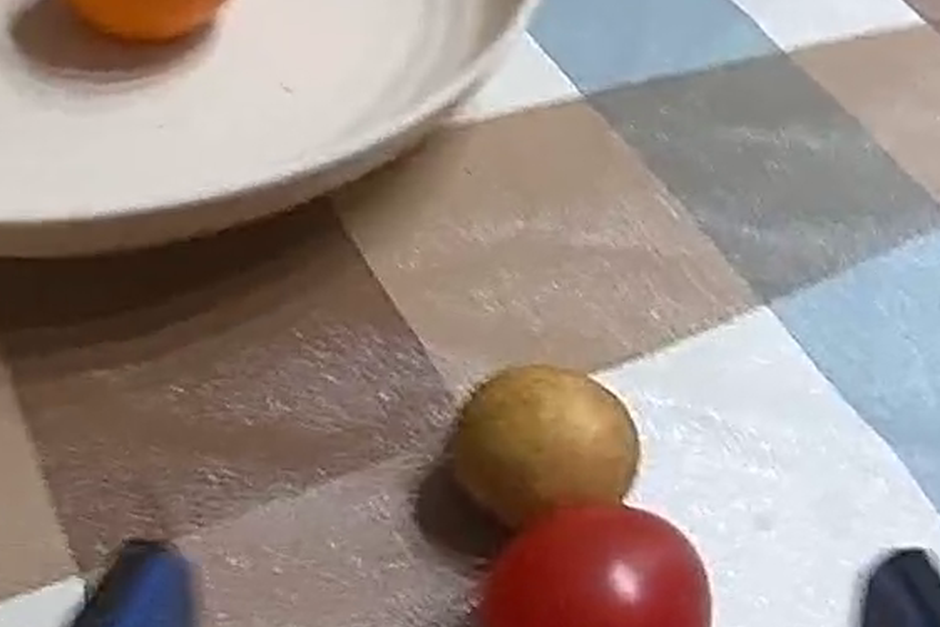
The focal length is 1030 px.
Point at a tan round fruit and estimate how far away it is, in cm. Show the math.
Pixel: (546, 445)
Endpoints: (446, 469), (630, 415)
Apparent span = sqrt((630 - 446)**2 + (469 - 415)**2) = 192 px
Physical span ~ 2.7 cm
Distance = focal length * physical span / apparent span = 1030 * 2.7 / 192 = 14.5 cm
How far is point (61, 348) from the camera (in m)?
0.156
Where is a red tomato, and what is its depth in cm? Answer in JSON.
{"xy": [599, 619], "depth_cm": 11.8}
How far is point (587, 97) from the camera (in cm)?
22.6
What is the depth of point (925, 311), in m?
0.205
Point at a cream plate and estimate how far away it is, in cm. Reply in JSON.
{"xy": [383, 136], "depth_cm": 16.3}
